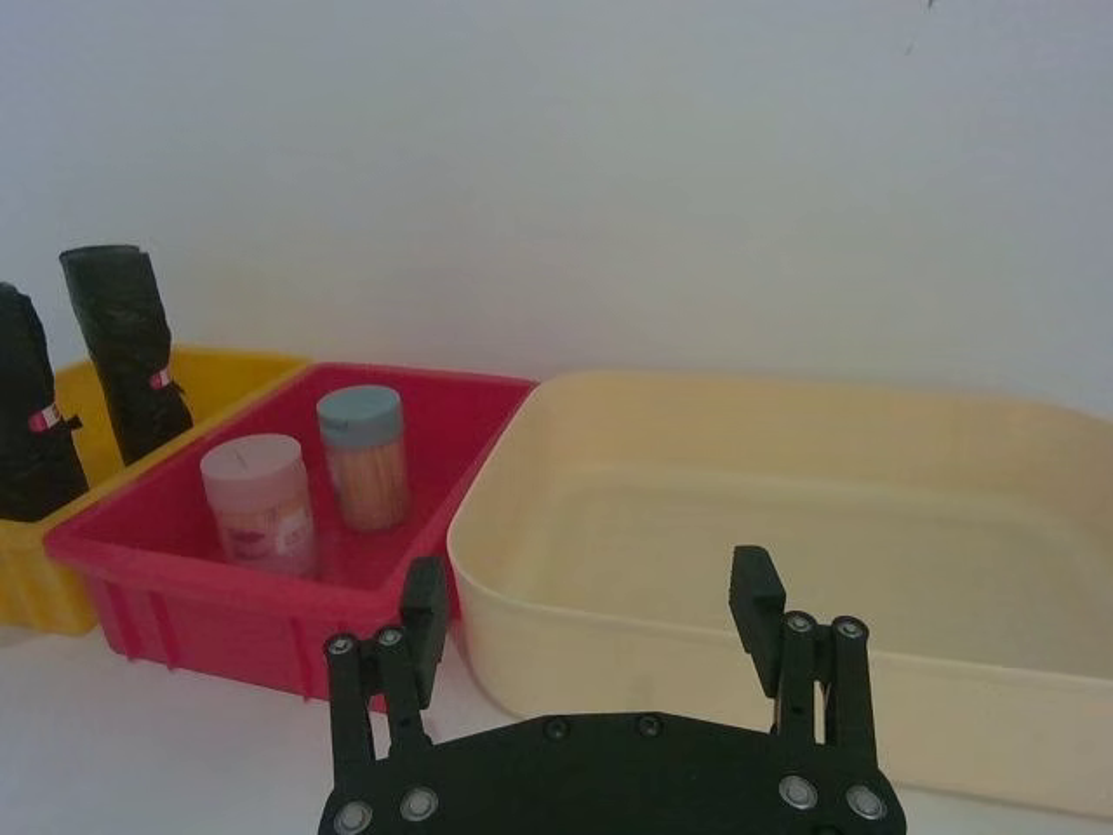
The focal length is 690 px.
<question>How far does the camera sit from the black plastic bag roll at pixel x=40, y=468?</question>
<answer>around 360 millimetres</answer>
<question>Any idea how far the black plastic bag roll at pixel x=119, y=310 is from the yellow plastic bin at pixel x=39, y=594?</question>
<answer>around 177 millimetres</answer>
